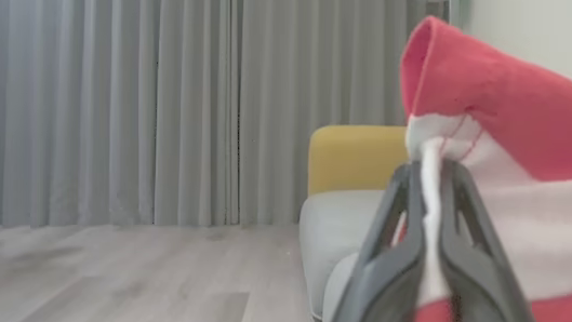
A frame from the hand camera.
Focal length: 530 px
1. Estimate the camera's range to the grey pleated curtains at 169,69. I need it in cm.
352cm
2. Tell me how far into the scene the point at 225,272 sits, measured from the camera. I need it in cm.
252cm
3. Measure the straight-line distance from the grey pleated curtains at 169,69 to the point at 121,281. I need it in cm.
152cm
4. What is the depth value of the point at 121,281? I need it in cm.
243cm
